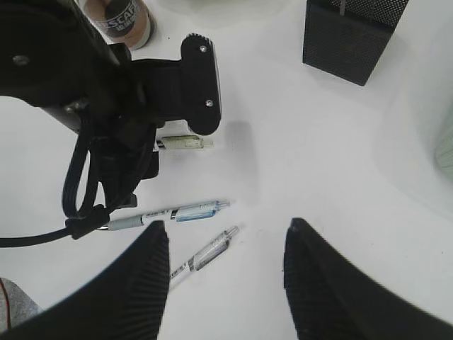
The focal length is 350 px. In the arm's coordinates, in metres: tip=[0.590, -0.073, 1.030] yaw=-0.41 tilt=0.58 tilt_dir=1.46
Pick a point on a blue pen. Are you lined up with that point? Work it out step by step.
Blue pen: pixel (177, 212)
Where the gripper would land: (265, 209)
Error right in the image ~ -0.093 m
Error up in the image ~ -0.001 m
Image right, in the arm's axes = (cos(yaw), sin(yaw)) = (cos(-0.41), sin(-0.41)) = (0.917, -0.399)
Image up, in the arm's axes = (-sin(yaw), cos(yaw)) = (0.399, 0.917)
Move = error right * image right + error up * image up = -0.093 * (0.917, -0.399) + (-0.001) * (0.399, 0.917) = (-0.086, 0.036) m
Target = tip + move = (0.590, -0.073) + (-0.086, 0.036) = (0.504, -0.037) m
Distance to move = sqrt((-0.086)**2 + 0.036**2) = 0.093 m
Lined up (within 0.02 m)? 0.093 >= 0.02, so no
